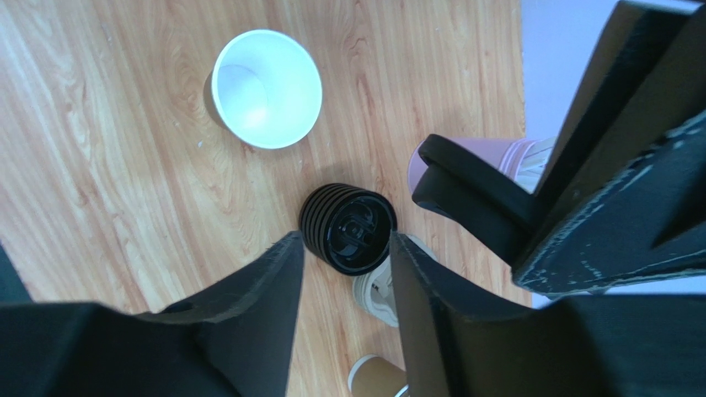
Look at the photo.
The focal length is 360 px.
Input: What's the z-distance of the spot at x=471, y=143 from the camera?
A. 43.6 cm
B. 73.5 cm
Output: A.
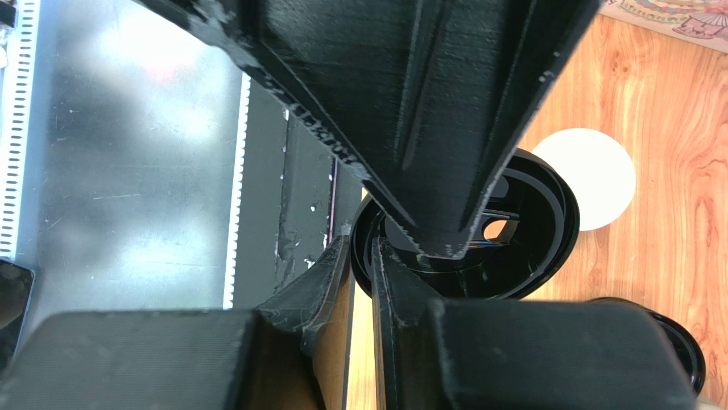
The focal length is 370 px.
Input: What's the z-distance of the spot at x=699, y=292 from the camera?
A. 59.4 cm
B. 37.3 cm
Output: B.
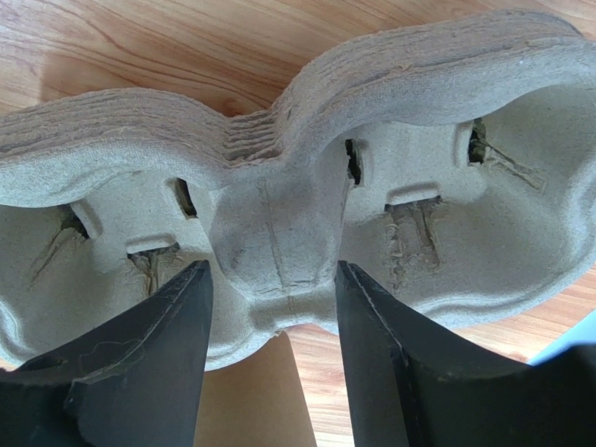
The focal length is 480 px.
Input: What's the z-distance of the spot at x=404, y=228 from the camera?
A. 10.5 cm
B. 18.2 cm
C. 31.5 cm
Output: B.
